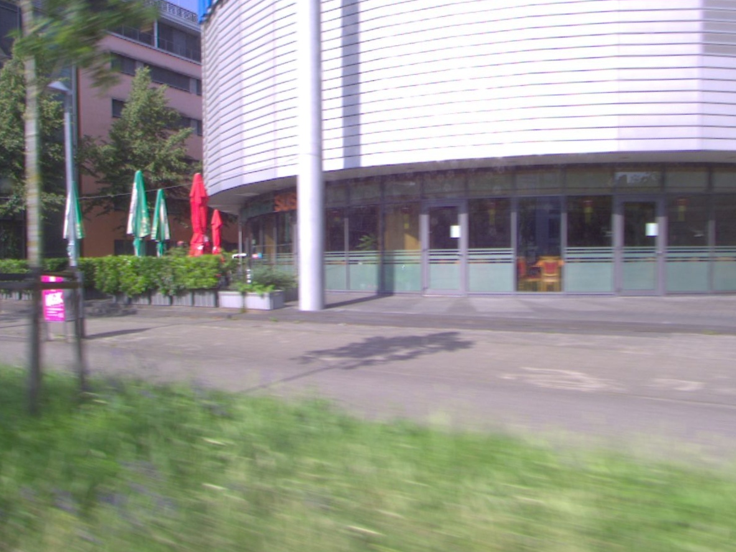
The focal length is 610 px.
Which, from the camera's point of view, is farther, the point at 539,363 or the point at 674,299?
the point at 674,299

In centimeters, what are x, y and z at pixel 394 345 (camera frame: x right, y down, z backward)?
(42, 106, -977)

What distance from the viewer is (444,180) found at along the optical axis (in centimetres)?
1697

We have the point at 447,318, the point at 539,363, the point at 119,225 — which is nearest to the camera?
the point at 539,363

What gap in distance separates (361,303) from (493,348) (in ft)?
22.0

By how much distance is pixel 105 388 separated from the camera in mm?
5466

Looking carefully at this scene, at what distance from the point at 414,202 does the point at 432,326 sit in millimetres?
5865

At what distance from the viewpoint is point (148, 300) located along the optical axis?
57.1ft

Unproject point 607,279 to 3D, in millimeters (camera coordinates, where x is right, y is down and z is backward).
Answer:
(6097, 80, -15392)

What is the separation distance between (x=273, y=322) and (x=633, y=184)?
9.82 m

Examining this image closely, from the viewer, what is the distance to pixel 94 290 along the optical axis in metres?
20.5

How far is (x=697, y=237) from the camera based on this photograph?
78.5 feet

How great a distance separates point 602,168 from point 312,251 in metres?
7.71

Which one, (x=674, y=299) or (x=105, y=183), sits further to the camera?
(x=105, y=183)

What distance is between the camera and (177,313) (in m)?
15.9

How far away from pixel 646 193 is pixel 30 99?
14224mm

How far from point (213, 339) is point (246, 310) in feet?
14.3

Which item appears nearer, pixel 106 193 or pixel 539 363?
pixel 539 363

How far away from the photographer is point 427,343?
32.1 ft

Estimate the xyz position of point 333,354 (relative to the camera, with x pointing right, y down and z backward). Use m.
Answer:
(-0.51, 1.11, -9.07)

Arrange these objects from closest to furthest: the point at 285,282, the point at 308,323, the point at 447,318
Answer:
the point at 447,318 < the point at 308,323 < the point at 285,282

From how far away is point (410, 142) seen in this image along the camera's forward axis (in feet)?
49.9

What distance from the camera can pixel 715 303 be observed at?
13814 mm
